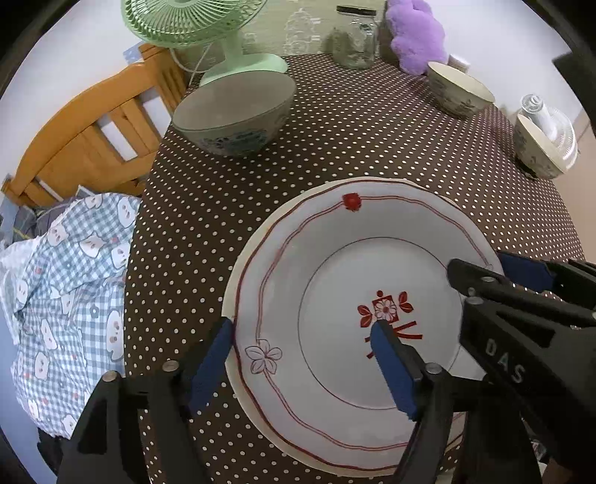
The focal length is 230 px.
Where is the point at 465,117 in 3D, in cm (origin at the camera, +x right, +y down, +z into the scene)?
(28.6, -24.5, 26.1)

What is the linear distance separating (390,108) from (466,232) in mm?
236

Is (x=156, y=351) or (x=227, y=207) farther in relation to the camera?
(x=227, y=207)

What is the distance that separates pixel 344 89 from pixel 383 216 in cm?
27.4

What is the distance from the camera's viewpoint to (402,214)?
0.138 metres

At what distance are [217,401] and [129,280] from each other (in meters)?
0.141

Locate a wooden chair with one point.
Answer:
[86,137]

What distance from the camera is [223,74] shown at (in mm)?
291

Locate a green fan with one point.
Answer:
[209,33]

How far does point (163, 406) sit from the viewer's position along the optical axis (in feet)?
0.166

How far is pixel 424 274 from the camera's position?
0.457 feet

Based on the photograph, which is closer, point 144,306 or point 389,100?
point 144,306

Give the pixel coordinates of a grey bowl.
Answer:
(231, 111)

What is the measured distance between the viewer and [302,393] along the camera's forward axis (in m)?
0.109

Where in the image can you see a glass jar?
(354, 40)

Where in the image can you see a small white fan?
[551, 126]

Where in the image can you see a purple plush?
(415, 33)

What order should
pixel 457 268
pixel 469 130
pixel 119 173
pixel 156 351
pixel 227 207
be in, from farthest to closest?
pixel 119 173 > pixel 469 130 > pixel 227 207 > pixel 156 351 > pixel 457 268

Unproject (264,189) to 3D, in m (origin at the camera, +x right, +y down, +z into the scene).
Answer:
(-0.034, -0.065, 0.206)

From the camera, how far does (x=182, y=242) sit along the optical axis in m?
0.189

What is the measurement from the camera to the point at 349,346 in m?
0.128

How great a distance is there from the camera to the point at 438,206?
5.20 inches

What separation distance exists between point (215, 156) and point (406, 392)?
269 mm
